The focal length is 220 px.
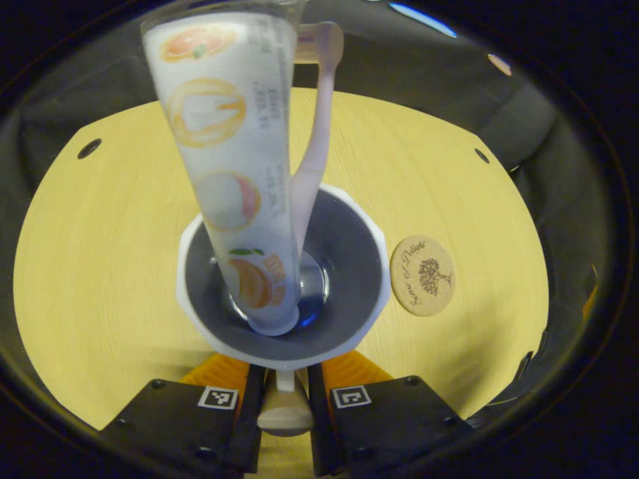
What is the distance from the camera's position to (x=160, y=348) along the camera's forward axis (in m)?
0.12

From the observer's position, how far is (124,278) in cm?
12.8

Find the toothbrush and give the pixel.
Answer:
(316, 153)

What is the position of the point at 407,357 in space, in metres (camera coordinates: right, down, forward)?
(0.093, 0.128, 0.168)

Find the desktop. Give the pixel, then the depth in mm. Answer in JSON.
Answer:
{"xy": [99, 266], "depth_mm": 122}

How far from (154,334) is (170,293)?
1.83 inches

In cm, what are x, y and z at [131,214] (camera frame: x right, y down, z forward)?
(-18.7, -3.2, 15.2)

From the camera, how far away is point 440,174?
0.954 ft

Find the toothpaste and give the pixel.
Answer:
[229,166]

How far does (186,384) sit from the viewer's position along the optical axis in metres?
0.05

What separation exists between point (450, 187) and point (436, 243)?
0.13 metres

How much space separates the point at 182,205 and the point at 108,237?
3.71 inches

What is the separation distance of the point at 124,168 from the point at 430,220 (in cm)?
39.0

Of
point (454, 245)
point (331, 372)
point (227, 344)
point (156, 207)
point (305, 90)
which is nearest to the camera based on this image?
point (227, 344)

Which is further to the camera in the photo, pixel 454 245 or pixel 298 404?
pixel 454 245

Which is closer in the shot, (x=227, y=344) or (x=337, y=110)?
(x=227, y=344)

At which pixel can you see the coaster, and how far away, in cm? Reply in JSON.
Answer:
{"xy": [423, 275], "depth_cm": 20.6}

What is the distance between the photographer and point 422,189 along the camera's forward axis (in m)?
0.26

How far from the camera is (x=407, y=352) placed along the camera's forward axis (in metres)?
0.17

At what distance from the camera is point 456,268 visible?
0.23 meters

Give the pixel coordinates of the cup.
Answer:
(349, 279)

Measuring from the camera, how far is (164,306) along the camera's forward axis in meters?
0.13
